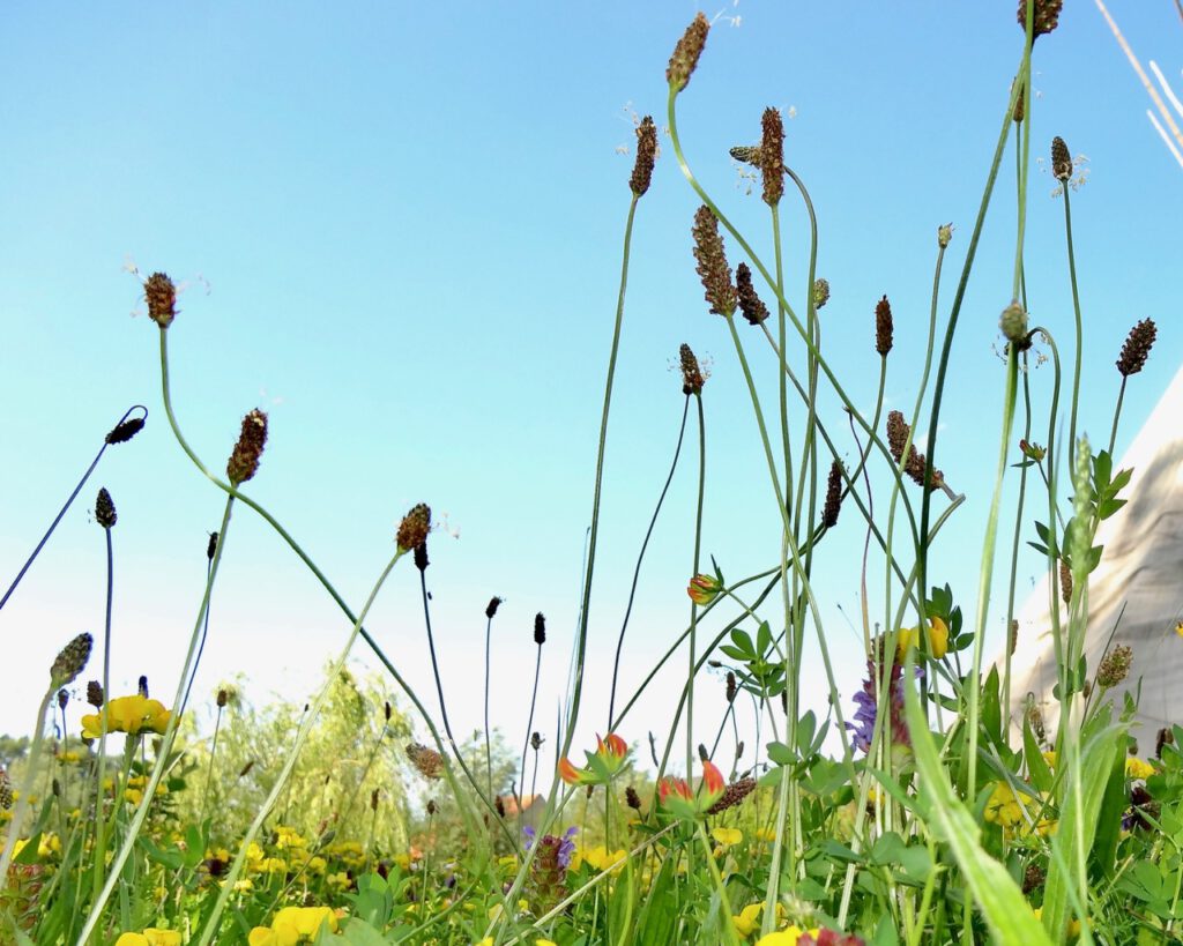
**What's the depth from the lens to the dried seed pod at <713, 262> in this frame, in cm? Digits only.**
40.8

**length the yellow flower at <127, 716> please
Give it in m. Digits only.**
0.028

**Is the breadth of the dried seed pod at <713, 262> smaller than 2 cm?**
yes

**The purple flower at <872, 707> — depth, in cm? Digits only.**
40.8

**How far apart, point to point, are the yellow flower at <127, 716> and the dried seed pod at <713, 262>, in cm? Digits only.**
24.1

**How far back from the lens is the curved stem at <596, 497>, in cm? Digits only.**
47.9

